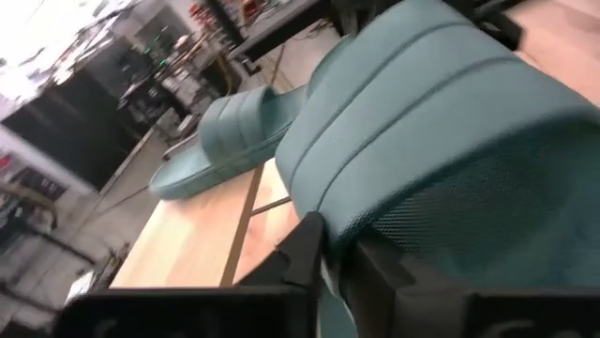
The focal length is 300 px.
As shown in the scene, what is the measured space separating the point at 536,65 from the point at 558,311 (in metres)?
0.491

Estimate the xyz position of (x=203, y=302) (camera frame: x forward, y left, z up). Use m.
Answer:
(0.035, 0.012, -0.015)

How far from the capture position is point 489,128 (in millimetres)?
75

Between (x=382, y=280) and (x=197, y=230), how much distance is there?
29.9 centimetres

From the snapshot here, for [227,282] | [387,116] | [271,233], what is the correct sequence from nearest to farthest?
1. [387,116]
2. [227,282]
3. [271,233]

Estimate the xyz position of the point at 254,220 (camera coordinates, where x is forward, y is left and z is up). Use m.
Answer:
(0.542, 0.086, -0.086)

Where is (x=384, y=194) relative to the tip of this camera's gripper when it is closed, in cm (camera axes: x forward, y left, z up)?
(-2.6, -1.2, 1.3)

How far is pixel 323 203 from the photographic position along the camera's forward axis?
10.2 centimetres

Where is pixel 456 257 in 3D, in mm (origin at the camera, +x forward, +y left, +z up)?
(119, -61, -34)

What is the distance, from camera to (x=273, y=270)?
0.212ft

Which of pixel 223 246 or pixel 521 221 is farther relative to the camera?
pixel 223 246

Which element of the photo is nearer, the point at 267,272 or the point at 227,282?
the point at 267,272

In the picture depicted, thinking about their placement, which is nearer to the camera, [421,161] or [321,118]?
[421,161]

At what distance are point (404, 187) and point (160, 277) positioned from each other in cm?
30.5

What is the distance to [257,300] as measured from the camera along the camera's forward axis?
0.036m

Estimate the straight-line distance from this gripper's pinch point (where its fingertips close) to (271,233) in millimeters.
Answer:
394

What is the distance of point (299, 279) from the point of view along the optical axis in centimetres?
6.1

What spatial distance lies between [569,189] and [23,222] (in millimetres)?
3302

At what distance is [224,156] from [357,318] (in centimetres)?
27.6

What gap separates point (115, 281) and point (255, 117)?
0.847ft

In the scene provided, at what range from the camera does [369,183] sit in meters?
0.089

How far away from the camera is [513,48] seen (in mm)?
221

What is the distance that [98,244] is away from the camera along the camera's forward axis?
128.57 inches

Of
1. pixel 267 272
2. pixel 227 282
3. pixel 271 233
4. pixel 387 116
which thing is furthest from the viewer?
pixel 271 233

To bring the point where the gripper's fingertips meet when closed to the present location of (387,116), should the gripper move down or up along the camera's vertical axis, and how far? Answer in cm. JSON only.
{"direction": "up", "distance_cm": 3.6}

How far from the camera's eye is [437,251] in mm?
118

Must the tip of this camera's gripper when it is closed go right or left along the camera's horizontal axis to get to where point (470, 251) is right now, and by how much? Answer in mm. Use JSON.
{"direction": "right", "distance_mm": 56}
